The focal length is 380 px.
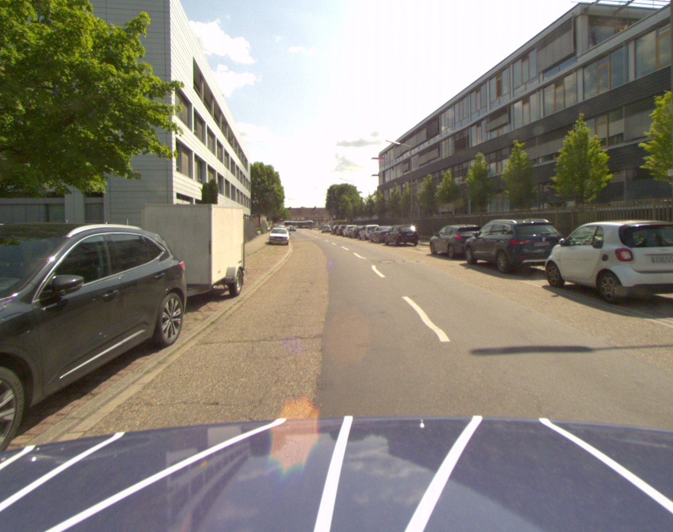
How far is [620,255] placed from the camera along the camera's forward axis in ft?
21.9

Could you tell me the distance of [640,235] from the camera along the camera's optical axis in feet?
21.8

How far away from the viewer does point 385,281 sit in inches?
427

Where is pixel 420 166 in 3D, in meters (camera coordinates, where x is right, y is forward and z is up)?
(12.77, 55.69, 15.04)

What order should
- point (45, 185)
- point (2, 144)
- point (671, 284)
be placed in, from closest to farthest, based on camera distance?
point (671, 284) < point (45, 185) < point (2, 144)

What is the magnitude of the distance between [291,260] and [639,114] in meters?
21.3

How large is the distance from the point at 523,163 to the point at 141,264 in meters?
21.1

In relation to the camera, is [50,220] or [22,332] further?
[50,220]

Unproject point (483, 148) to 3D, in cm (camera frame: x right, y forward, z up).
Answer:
(1502, 3718, 1200)

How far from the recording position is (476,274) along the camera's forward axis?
39.5ft

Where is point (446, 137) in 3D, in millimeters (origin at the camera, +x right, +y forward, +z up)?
(13856, 45770, 16108)

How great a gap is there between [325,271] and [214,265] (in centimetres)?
605

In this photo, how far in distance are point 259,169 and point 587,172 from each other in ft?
227

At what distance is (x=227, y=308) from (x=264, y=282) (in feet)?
11.0

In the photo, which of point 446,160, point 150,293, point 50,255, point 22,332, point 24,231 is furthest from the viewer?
point 446,160

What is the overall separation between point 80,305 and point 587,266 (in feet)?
27.2

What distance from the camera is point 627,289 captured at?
6.53m

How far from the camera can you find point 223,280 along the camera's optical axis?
8245 mm

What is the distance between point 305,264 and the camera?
53.3ft

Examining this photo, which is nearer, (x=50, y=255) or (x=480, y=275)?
(x=50, y=255)

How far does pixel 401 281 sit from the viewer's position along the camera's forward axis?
10747mm

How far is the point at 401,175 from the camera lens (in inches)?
2590
